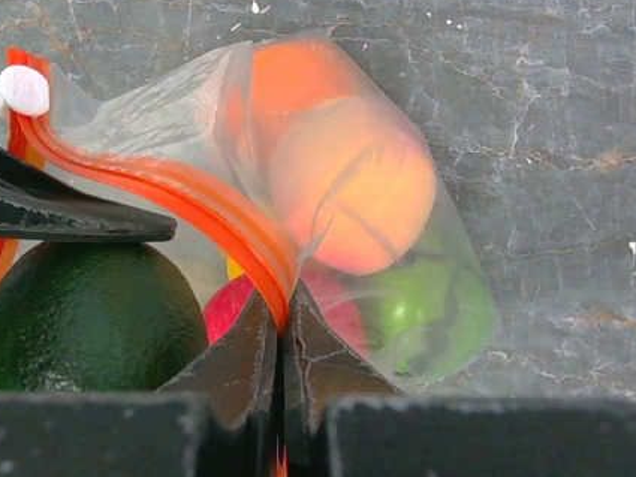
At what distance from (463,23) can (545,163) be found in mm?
104

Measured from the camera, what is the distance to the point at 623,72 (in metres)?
0.375

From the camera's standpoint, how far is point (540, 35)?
14.72 inches

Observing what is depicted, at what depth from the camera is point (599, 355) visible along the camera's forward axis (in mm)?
380

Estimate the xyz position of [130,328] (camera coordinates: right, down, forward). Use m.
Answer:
(-0.042, 0.020, 0.129)

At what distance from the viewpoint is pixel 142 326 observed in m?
0.131

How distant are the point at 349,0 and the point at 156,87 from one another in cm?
13.5

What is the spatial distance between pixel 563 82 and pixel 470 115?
63 millimetres

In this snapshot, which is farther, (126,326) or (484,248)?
(484,248)

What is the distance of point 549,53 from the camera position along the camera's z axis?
37.4 centimetres

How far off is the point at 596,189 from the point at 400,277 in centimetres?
14.0

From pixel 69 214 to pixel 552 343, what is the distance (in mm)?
330

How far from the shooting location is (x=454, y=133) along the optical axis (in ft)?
1.229

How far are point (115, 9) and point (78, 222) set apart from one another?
0.287 m

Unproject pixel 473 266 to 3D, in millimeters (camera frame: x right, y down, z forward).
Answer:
(98, 18, 376)

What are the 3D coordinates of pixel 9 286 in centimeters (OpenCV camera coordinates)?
(-7.4, 1.2, 13.7)

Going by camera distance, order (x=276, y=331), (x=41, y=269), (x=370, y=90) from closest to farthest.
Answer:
(x=276, y=331) < (x=41, y=269) < (x=370, y=90)

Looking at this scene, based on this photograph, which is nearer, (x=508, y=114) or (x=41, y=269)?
(x=41, y=269)

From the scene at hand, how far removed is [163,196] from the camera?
127mm

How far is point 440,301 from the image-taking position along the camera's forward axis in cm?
36.9

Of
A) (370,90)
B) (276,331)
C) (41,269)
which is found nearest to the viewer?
(276,331)

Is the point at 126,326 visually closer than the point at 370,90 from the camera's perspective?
Yes

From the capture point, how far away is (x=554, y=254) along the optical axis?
0.378m
